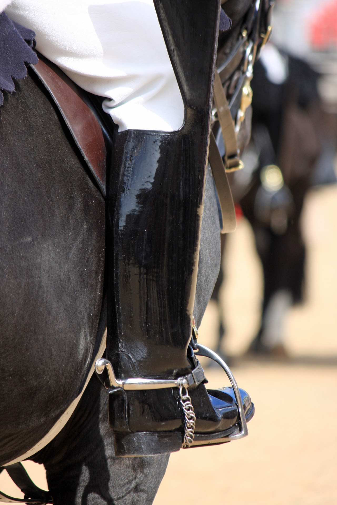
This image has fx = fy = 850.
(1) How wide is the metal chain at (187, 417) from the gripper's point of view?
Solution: about 0.015 m
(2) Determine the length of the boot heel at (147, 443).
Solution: about 0.093 m
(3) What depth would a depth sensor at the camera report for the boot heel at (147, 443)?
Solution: about 1.167 m
